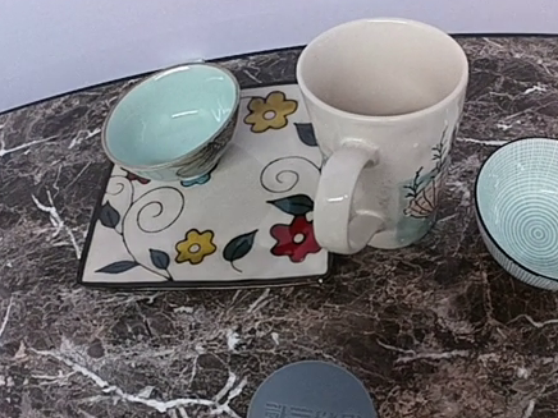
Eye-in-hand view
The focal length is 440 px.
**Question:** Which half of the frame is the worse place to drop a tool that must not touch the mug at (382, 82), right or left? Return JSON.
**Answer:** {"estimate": "right"}

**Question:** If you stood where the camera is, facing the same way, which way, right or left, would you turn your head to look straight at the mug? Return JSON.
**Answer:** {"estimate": "right"}

